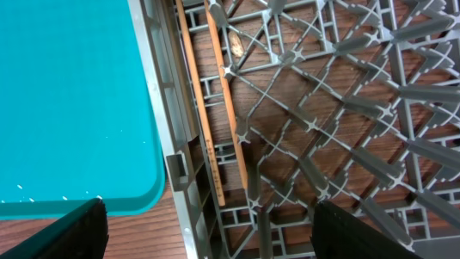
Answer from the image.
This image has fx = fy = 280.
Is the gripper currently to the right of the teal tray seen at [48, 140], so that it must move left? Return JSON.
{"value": true}
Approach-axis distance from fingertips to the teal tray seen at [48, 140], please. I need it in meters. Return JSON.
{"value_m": 0.222}
